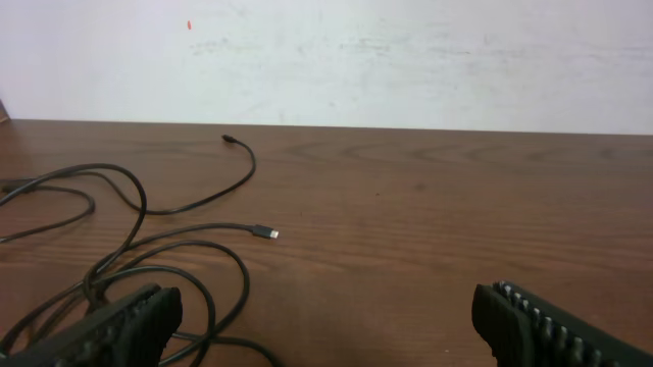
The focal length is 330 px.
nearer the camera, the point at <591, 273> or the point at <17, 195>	the point at <591, 273>
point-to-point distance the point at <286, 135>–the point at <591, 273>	46 cm
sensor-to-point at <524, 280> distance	32 cm
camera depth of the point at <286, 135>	58 cm
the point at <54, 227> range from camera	35 cm
